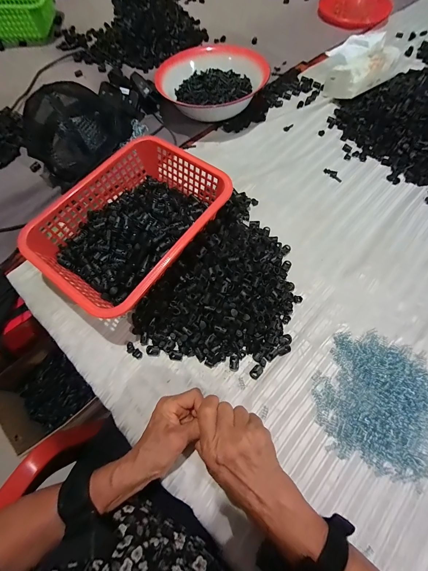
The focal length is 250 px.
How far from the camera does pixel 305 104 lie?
0.631 metres

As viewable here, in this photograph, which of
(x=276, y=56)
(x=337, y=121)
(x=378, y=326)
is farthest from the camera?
(x=276, y=56)

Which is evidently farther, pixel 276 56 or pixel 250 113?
pixel 276 56

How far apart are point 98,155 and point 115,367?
410mm

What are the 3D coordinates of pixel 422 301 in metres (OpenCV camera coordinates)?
(0.350, 0.027, 0.426)

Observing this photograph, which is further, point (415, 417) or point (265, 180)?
point (265, 180)

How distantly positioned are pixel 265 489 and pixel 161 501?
180mm

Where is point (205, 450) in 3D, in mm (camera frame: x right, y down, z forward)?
(-10, 177, 272)

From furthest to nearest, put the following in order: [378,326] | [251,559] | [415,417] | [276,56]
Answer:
[276,56] > [378,326] > [415,417] > [251,559]

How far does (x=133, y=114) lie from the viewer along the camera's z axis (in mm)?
593

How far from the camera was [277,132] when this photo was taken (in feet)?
1.955

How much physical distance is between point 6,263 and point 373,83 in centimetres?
87.4

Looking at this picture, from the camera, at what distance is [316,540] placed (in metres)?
0.242

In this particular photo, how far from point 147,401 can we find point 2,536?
0.185 metres

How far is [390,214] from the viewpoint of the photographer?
49.5cm

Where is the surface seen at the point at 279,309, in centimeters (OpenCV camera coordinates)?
(10.7, 3.9, 41.6)

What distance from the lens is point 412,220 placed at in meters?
0.490

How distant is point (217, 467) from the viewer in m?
0.266

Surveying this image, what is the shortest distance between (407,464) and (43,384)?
0.850m

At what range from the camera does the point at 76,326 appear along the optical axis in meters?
0.403

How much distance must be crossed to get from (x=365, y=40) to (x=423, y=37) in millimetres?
360

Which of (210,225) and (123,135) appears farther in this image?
(123,135)

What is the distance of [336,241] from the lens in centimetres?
47.7
